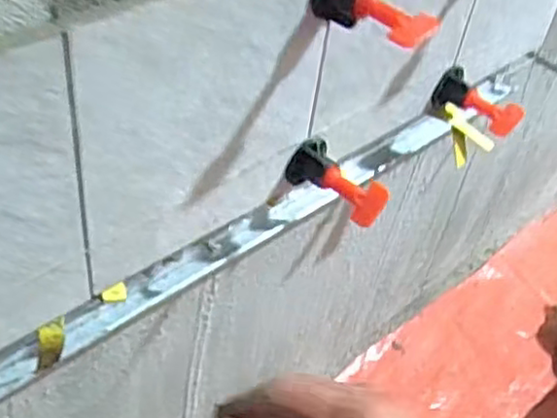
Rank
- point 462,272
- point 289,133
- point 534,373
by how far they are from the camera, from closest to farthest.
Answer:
point 289,133
point 534,373
point 462,272

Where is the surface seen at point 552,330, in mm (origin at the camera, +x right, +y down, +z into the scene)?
(338, 150, 863)

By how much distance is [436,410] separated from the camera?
0.770m

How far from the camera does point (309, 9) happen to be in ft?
1.117

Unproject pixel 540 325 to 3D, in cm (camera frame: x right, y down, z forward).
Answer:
(32.7, 14.5, 87.3)

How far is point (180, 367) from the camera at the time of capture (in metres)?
0.521

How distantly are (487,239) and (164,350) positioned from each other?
562mm

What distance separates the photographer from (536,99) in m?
0.744

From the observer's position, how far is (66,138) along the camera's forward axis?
0.277 m

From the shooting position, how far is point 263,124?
0.367m

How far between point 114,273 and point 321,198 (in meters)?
0.179

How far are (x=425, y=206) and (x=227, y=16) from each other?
0.431 m

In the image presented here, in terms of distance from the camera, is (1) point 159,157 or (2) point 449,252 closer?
(1) point 159,157

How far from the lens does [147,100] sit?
0.296 meters

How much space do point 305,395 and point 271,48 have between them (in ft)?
0.535

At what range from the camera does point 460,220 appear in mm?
787

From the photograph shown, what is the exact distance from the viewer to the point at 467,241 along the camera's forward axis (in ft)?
2.807

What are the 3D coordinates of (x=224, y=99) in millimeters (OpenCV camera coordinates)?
(-26, -52, 332)

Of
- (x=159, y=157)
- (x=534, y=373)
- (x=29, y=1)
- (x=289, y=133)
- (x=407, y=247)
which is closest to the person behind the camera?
(x=29, y=1)

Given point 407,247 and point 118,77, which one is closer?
point 118,77

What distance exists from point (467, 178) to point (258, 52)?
45.5 centimetres

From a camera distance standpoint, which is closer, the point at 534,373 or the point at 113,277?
the point at 113,277

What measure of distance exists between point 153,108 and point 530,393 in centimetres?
65.1
